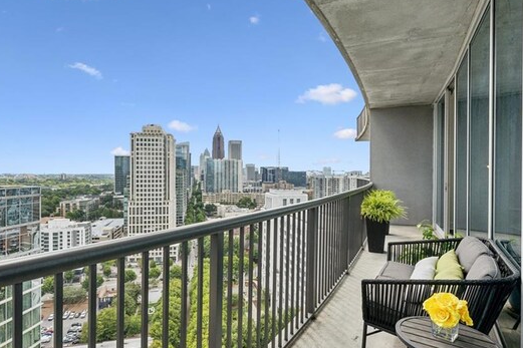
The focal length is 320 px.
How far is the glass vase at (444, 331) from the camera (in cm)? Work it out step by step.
Endpoints: (431, 330), (458, 333)
True size ~ 13.5 cm
Size in pixels = sqrt((458 - 431)**2 + (333 - 330)**2) = 27 px
Depth = focal length * true size / size in pixels = 320 * 13.5 / 27 = 160.0 cm
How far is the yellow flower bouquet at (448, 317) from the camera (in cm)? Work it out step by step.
Endpoints: (433, 293), (453, 342)
True size ~ 25.5 cm
Size in pixels = sqrt((453 - 433)**2 + (342 - 293)**2) = 53 px
Depth = focal length * true size / size in pixels = 320 * 25.5 / 53 = 154.0 cm
